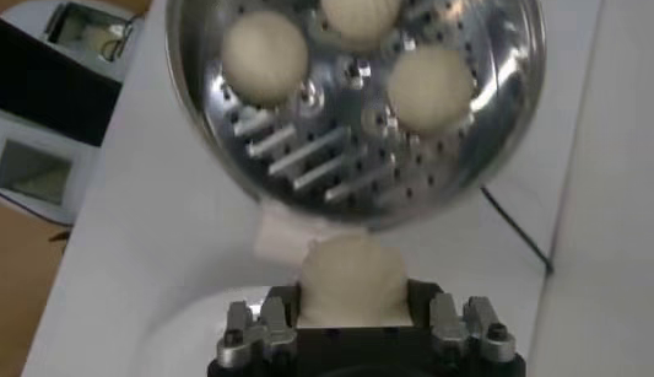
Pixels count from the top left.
camera to the spot at (293, 125) distance pls
Give it in inches. Leave out the unit.
15.0
Distance from the spot at (366, 168) to the spot at (293, 125) in inches? Leave out the unit.
3.1
How far do you reckon the spot at (130, 313) is from the spot at (607, 318) in inches? Leave out the unit.
21.1
